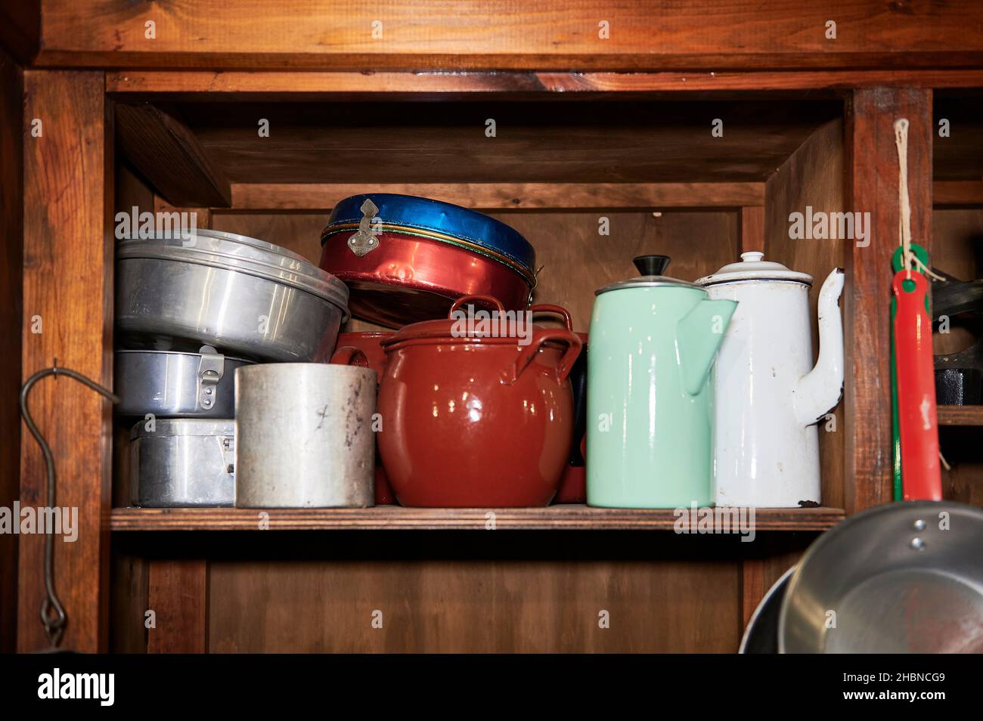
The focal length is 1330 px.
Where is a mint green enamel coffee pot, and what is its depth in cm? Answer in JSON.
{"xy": [652, 391], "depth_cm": 110.6}
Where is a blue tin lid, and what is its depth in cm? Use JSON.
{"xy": [436, 224], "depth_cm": 119.3}
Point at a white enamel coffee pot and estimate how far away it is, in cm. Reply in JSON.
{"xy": [773, 382], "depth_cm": 113.9}
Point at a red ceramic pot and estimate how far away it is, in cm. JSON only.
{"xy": [475, 416], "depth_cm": 109.9}
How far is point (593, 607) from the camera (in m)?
1.414
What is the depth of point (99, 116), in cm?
106.1
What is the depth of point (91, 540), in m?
1.032
